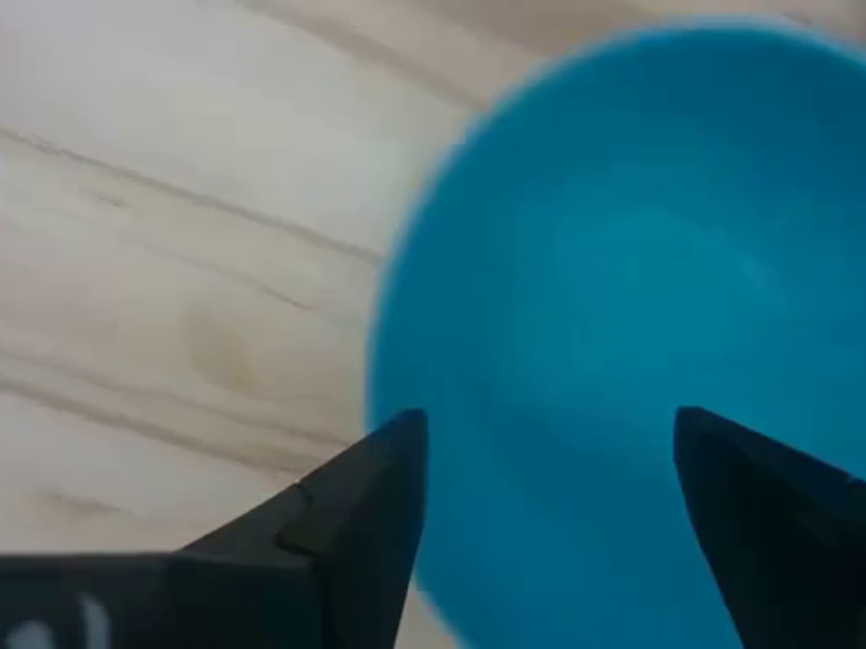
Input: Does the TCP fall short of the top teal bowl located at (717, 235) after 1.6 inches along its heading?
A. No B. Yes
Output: B.
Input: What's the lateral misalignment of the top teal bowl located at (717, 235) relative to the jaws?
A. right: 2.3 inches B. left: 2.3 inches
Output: A.
